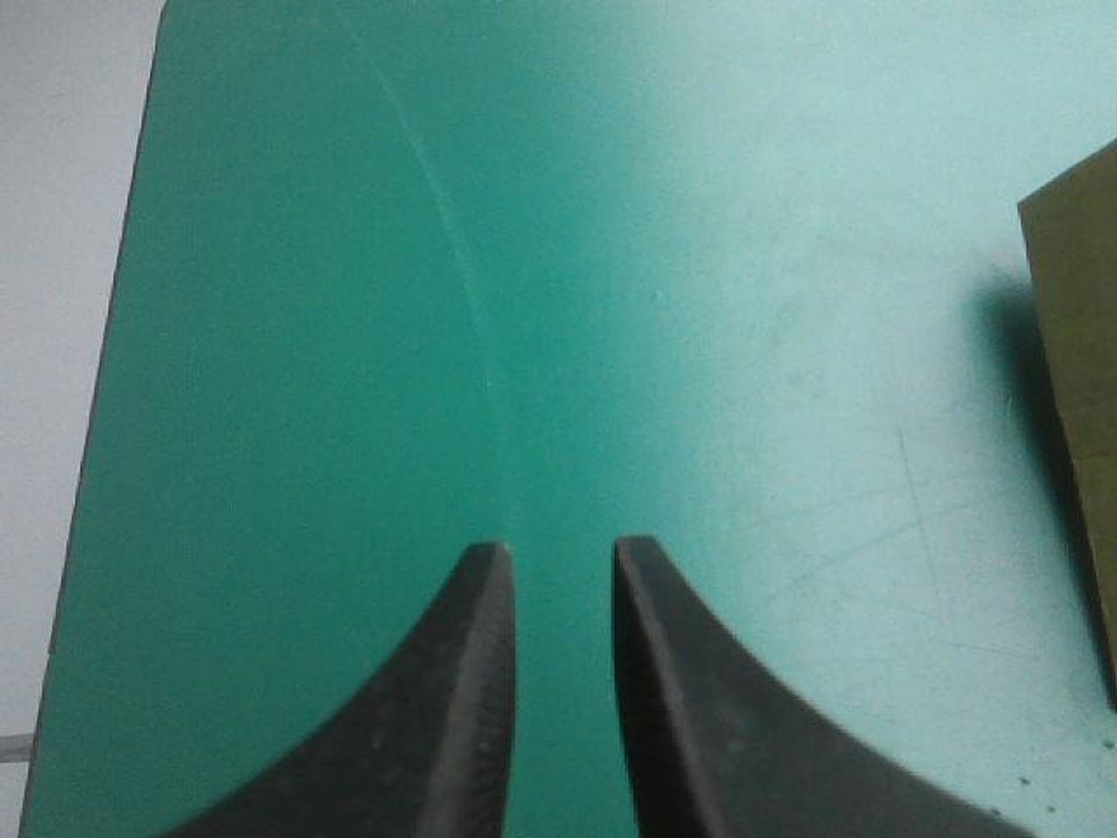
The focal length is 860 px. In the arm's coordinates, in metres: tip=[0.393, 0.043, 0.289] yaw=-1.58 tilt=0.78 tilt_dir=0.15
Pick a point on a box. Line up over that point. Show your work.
Box: pixel (1074, 350)
Going straight down, the gripper lands at: (655, 691)
Gap right in the image ≈ 0.151 m
Gap up in the image ≈ 0.103 m
Image right, in the arm's axes = (cos(yaw), sin(yaw)) = (cos(-1.58), sin(-1.58)) = (-0.009, -1.000)
Image up, in the arm's axes = (-sin(yaw), cos(yaw)) = (1.000, -0.009)
Move = gap right × image right + gap up × image up = 0.151 × (-0.009, -1.000) + 0.103 × (1.000, -0.009) = (0.102, -0.152) m
Goal = tip + move = (0.393, 0.043) + (0.102, -0.152) = (0.495, -0.109) m
Distance to move = √(0.102² + (-0.152)²) = 0.183 m
Already lined up (within 0.02 m)? 0.183 ≥ 0.02, so no
